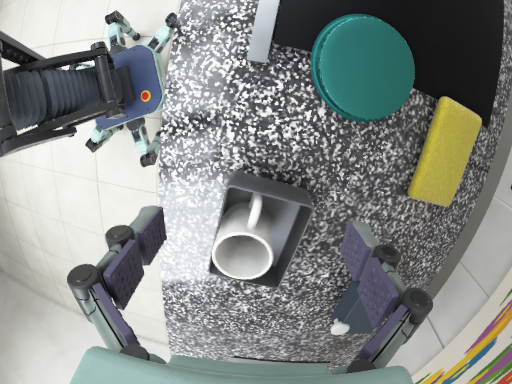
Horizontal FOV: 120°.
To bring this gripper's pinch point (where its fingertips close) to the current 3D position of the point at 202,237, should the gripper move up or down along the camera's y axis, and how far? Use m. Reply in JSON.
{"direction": "down", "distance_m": 0.057}

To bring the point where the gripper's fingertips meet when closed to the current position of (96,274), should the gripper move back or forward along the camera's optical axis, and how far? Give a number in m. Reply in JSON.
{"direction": "back", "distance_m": 0.062}

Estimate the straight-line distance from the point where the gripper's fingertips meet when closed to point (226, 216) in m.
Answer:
0.218

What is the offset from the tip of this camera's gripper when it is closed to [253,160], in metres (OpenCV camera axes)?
(-0.003, -0.068, 0.215)

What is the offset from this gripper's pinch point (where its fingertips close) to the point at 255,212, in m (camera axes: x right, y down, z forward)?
(0.000, 0.003, 0.156)

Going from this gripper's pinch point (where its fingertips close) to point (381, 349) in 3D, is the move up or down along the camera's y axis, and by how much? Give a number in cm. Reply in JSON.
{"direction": "down", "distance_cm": 2.8}

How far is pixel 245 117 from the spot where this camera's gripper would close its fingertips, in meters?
0.227

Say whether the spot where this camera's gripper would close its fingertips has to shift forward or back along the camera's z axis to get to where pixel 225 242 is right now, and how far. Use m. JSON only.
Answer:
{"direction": "forward", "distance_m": 0.229}

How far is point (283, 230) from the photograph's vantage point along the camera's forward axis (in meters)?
0.396

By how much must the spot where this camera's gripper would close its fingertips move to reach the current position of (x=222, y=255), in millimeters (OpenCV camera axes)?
(-47, 69, 201)

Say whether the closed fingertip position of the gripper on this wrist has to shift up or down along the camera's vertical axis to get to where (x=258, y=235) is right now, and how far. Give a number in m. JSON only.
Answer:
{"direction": "down", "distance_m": 0.031}

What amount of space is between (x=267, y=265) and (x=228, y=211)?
0.102 m

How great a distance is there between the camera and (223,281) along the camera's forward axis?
0.454m

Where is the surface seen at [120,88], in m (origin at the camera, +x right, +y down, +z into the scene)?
(-0.530, -0.405, 0.793)

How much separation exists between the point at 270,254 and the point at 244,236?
99 mm

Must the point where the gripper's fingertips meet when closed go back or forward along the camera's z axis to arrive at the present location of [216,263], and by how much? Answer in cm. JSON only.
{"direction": "forward", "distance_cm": 17.6}

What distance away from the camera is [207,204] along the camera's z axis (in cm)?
38.5

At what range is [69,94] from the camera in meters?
0.526

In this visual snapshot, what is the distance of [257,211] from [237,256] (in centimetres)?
10.4

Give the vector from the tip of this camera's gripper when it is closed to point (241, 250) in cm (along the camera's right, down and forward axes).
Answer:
(-2.2, 7.0, 23.8)
